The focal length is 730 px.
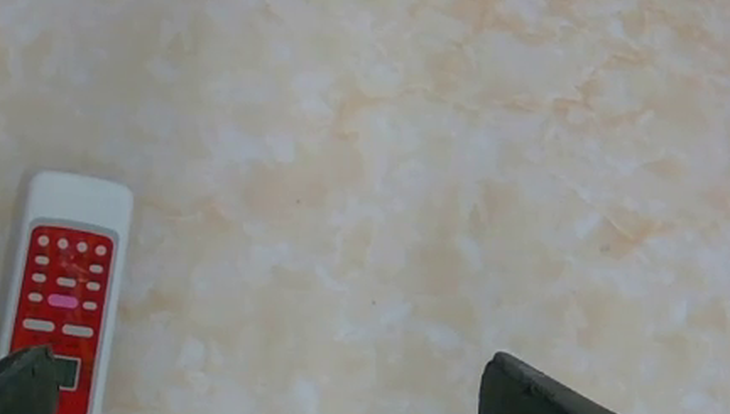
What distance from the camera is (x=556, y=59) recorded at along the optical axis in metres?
0.523

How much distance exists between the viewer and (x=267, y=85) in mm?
439

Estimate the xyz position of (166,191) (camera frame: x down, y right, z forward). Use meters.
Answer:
(-0.009, -0.111, 0.397)

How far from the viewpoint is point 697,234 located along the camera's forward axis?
52.2 centimetres

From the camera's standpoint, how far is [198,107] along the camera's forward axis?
41.9 cm

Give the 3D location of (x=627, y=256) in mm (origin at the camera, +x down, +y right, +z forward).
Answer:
(33, 167, 497)

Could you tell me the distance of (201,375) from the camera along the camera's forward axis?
0.375m

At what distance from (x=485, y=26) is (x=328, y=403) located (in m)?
0.271

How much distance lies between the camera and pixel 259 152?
0.425m

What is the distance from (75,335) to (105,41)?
0.565ft

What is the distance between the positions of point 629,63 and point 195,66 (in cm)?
30.4

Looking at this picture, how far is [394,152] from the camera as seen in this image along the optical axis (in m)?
0.457

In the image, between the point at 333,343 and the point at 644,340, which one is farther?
the point at 644,340

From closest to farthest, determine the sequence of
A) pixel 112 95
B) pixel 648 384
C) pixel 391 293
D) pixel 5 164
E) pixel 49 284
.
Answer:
pixel 49 284 → pixel 5 164 → pixel 112 95 → pixel 391 293 → pixel 648 384

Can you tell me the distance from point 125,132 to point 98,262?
0.082 metres

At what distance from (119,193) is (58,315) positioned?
7.3 cm

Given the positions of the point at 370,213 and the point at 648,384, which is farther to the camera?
the point at 648,384

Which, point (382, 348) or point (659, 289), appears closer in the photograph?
point (382, 348)

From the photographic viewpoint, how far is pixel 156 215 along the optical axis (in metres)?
0.391

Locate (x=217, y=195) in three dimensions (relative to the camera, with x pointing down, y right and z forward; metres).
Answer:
(-0.007, -0.084, 0.408)

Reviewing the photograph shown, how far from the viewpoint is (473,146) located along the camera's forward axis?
1.571 feet

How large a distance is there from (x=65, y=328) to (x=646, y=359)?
35.2cm

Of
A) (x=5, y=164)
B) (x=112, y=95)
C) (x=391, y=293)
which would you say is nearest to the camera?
(x=5, y=164)
